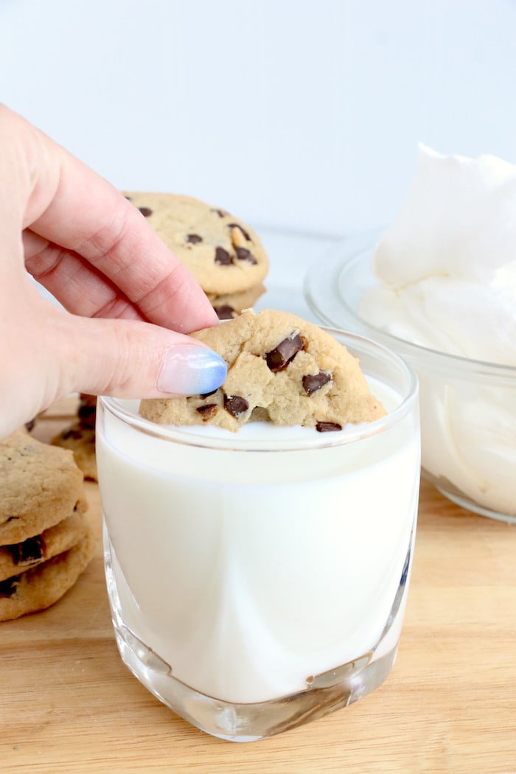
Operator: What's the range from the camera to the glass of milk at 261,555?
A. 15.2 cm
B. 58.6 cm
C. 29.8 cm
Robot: C. 29.8 cm
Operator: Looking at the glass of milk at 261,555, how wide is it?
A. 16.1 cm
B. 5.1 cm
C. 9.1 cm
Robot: C. 9.1 cm
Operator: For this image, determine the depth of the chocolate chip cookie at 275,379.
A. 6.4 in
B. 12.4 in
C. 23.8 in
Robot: B. 12.4 in
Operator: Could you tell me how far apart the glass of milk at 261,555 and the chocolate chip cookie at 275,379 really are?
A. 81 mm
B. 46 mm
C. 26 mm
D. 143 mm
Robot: B. 46 mm
